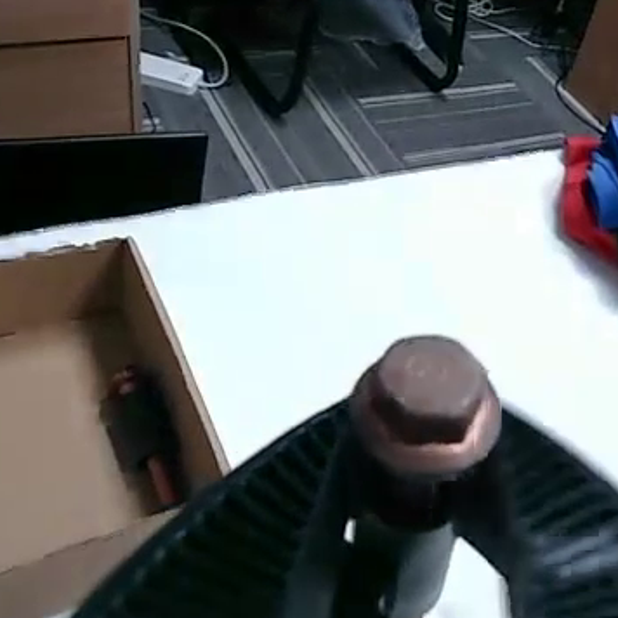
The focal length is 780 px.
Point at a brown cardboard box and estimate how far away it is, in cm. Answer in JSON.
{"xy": [9, 507], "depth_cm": 31.1}
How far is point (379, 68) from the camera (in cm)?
170.6
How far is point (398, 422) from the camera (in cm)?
10.8
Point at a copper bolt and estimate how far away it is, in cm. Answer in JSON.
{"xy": [426, 412], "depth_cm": 10.7}
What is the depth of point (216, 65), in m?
1.564
